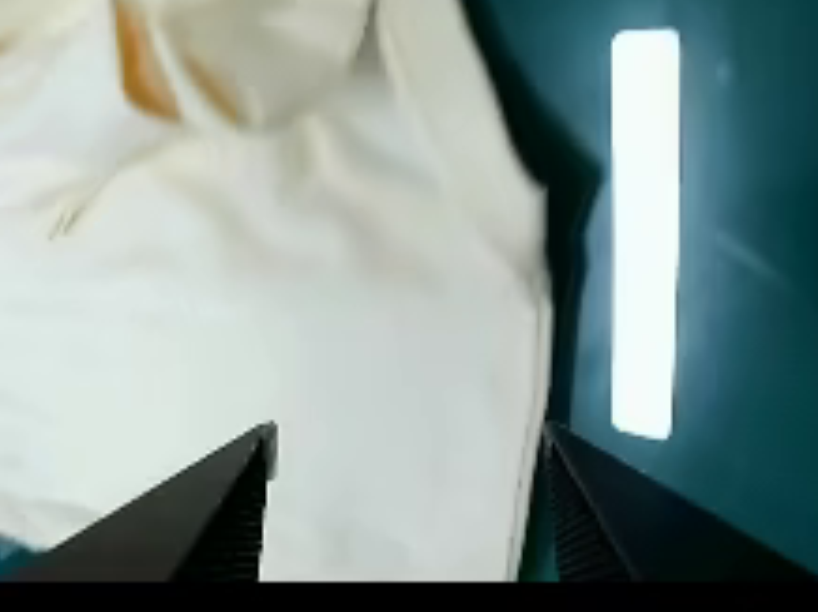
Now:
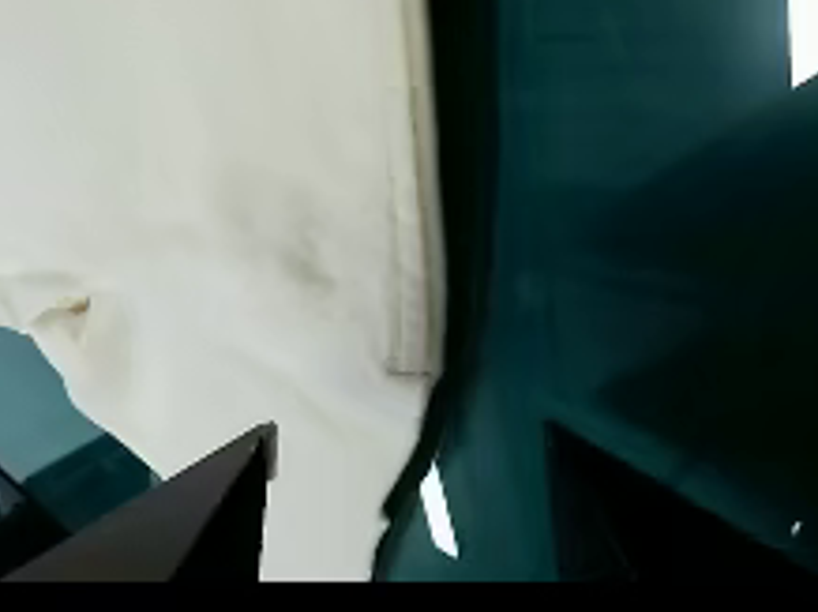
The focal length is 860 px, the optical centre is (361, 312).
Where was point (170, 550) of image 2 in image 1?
on the gripper
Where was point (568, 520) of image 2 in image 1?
on the gripper
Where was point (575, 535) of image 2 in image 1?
on the gripper
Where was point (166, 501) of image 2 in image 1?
on the gripper
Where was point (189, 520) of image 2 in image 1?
on the gripper
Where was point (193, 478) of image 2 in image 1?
on the gripper
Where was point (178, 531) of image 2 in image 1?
on the gripper
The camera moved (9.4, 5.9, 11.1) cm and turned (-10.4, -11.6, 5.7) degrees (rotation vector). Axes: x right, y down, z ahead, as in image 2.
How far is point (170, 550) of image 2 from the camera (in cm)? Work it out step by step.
Match in image 1: it moves with the camera, so can't triangulate
Estimated depth ≈ 10.8 cm
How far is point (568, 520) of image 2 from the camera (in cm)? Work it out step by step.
Match in image 1: it moves with the camera, so can't triangulate
Estimated depth ≈ 16.4 cm
